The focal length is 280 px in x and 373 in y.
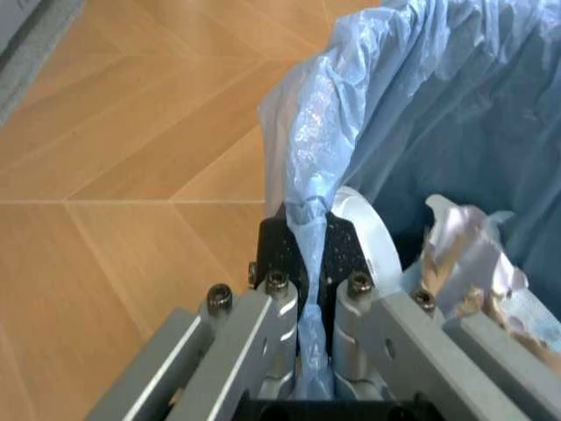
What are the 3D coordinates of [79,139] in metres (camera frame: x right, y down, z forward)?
(-0.444, -0.120, 0.623)

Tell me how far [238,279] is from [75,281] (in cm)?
27.5

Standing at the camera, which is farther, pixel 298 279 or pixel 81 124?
pixel 81 124

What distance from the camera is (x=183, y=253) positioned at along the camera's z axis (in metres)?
0.510

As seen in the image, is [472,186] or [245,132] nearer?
[472,186]

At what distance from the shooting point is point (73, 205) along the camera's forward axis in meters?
0.543

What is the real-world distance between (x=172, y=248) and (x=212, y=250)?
7.3cm

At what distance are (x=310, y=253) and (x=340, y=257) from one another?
11mm

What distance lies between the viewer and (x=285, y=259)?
0.101m

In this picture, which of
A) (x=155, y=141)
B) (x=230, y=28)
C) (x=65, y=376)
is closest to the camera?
(x=65, y=376)

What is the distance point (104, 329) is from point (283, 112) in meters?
0.448

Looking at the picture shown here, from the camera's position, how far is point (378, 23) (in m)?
0.132

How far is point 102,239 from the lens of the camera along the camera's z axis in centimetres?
51.4

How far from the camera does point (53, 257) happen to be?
0.491 metres

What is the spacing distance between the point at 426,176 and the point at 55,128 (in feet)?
2.496

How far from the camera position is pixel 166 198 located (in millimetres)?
563

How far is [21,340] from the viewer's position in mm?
427

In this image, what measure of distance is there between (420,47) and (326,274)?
110mm

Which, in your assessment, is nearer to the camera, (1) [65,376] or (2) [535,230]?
(2) [535,230]

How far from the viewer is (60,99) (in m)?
0.681

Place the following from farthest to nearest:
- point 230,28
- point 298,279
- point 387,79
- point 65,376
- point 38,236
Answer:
point 230,28 → point 38,236 → point 65,376 → point 387,79 → point 298,279

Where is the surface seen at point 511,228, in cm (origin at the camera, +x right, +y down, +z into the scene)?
(15.4, 0.8, 18.6)

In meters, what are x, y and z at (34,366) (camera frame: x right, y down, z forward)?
(-0.360, 0.170, 0.412)
